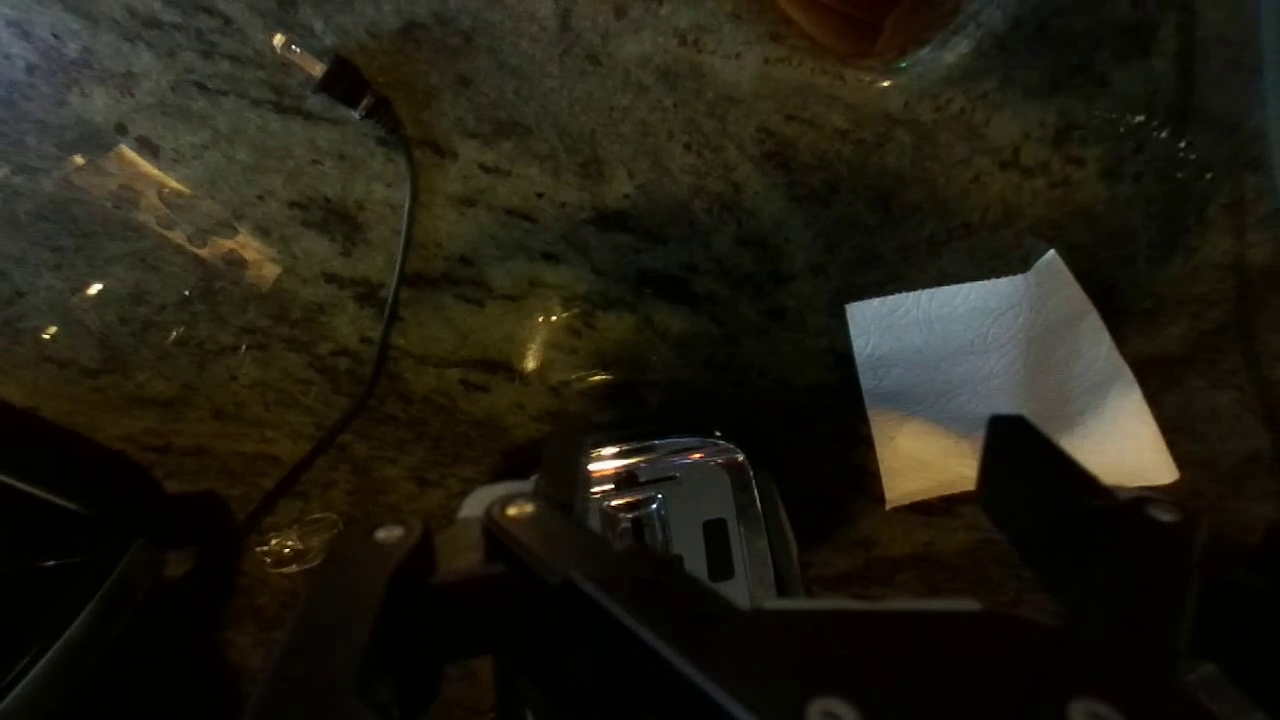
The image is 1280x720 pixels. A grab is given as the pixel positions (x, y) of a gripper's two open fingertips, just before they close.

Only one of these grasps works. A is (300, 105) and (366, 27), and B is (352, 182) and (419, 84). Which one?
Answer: A

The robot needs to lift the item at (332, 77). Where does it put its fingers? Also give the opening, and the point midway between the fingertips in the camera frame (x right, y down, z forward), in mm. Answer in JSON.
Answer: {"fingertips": [[335, 118], [385, 63]], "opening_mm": 34, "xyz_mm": [-124, -119, 321]}

